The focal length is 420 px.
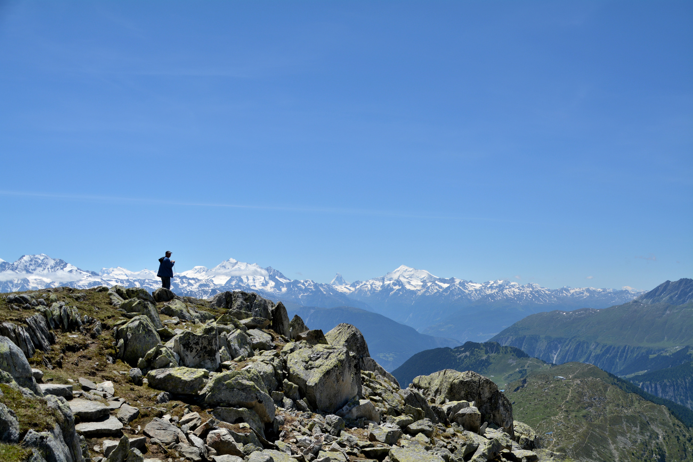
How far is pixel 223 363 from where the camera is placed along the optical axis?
73.0 feet

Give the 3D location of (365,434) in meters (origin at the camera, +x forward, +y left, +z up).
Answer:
(20.62, -0.93, -9.97)

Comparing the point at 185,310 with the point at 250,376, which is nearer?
the point at 250,376

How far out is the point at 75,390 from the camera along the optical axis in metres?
14.9

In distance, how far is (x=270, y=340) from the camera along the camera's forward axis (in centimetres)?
3000

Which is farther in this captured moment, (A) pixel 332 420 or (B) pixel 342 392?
(B) pixel 342 392

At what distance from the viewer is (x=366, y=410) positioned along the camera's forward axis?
75.0 ft

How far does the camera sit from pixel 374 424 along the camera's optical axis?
21.7 metres

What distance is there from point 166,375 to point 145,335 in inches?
159

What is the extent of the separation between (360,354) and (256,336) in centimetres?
1200

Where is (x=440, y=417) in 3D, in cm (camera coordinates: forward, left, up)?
(3003, -670, -1330)

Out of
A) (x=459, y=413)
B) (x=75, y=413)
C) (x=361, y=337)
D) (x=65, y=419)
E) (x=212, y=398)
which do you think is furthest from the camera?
(x=361, y=337)

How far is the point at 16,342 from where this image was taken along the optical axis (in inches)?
622

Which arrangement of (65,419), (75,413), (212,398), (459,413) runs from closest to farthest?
(65,419), (75,413), (212,398), (459,413)

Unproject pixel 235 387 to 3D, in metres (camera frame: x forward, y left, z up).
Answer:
(17.48, 4.61, -6.50)

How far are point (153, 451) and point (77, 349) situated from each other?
9606 mm

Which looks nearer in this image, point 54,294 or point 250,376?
point 250,376

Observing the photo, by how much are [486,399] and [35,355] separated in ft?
105

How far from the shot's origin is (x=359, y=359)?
3262cm

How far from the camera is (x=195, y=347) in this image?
839 inches

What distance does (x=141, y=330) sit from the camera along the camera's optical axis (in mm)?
21234

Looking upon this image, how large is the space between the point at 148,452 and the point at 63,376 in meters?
5.54

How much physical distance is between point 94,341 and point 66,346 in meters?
1.79
